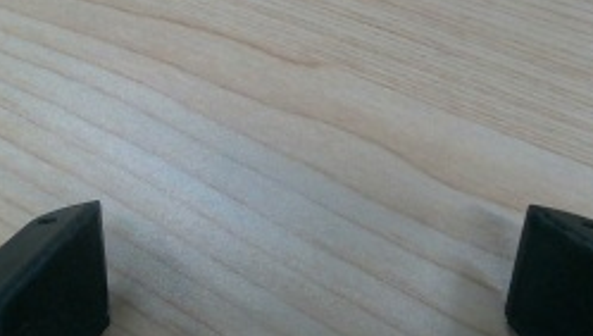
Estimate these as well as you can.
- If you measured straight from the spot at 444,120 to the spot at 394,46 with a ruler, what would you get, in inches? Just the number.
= 1.0
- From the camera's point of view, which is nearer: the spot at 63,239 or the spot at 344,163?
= spot at 63,239
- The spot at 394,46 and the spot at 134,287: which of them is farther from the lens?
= spot at 394,46
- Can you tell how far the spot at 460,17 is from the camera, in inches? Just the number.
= 5.7
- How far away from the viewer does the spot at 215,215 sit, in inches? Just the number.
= 4.3
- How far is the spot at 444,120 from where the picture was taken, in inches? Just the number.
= 5.0
